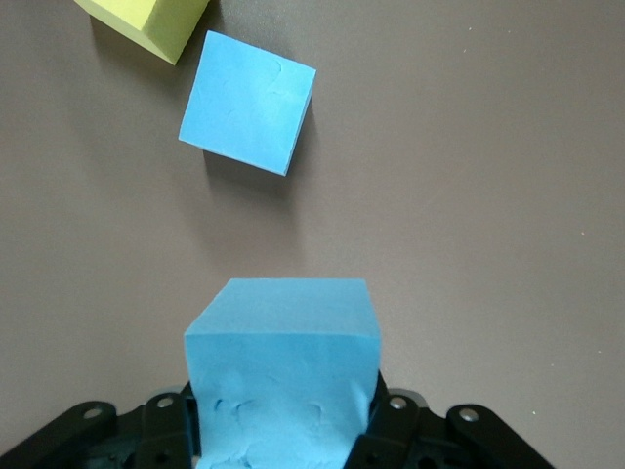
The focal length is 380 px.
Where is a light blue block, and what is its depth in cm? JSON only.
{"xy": [283, 351], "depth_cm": 11.4}
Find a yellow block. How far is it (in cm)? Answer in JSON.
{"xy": [161, 24], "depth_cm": 20.9}
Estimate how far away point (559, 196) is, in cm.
28.5
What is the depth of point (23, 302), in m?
0.27
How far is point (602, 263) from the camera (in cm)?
29.5
